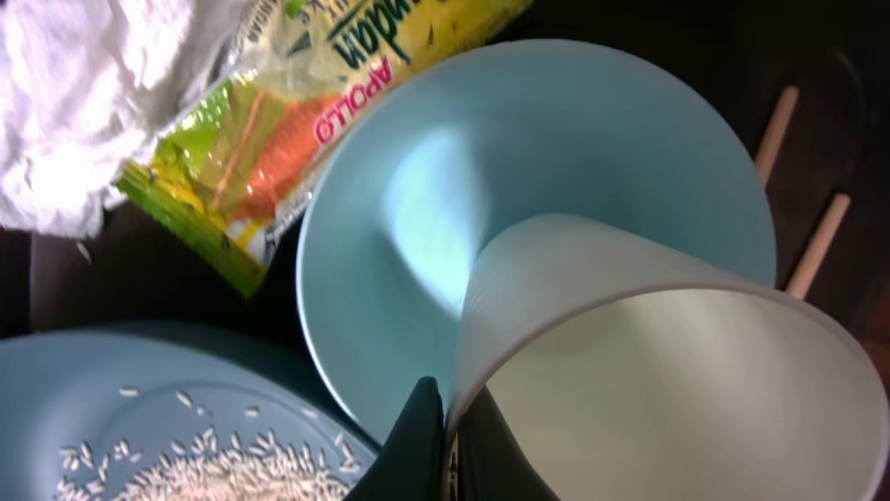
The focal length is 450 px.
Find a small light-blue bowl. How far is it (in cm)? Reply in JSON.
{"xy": [545, 125], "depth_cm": 12.0}
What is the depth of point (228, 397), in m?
0.17
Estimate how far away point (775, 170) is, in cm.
15.4
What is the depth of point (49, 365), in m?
0.14
